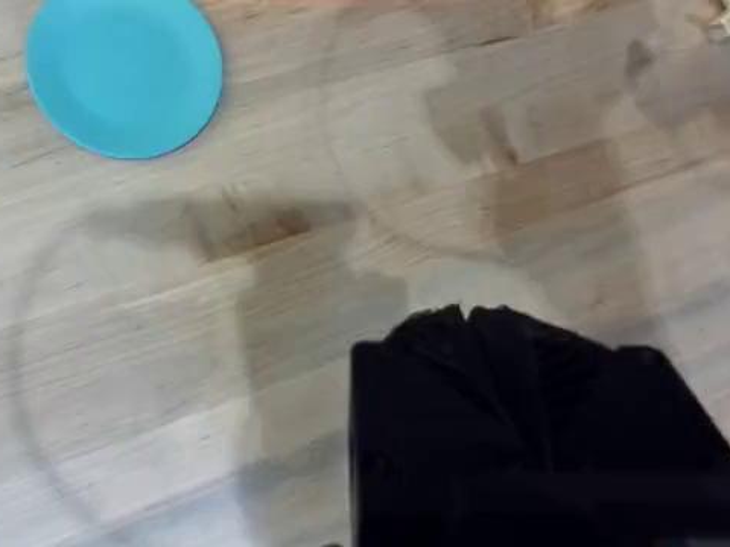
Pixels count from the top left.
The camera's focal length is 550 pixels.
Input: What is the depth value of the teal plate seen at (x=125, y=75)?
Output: About 34.0 cm.
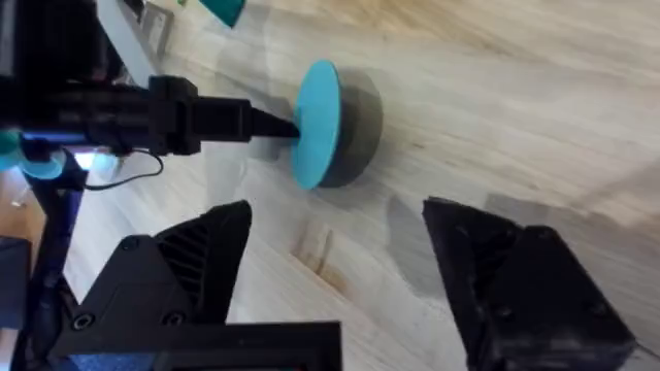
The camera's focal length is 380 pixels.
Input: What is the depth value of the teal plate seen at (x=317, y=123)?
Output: About 32.4 cm.
